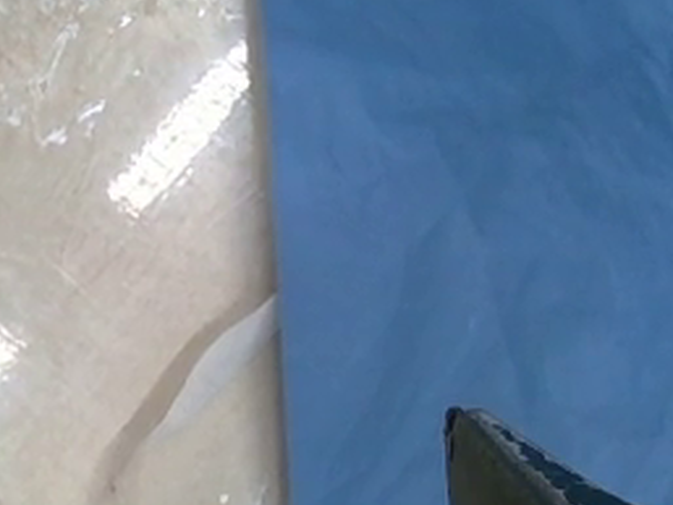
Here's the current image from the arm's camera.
The estimated depth of the spot at pixel <491, 404> from the camera is 0.401 metres.
From the lens, the spot at pixel <637, 208> is about 0.428 metres away.
The actual distance between the spot at pixel <344, 433> and the spot at pixel <441, 341> is close to 0.052 metres.
The camera is separated from the spot at pixel <653, 30> by 0.440 metres.
The spot at pixel <189, 92> appears at a camera distance of 0.404 metres.
Measured from the camera, the spot at pixel <344, 433> is 0.385 metres away.
Along the camera's viewing axis, the spot at pixel <671, 451> is 0.422 metres out.
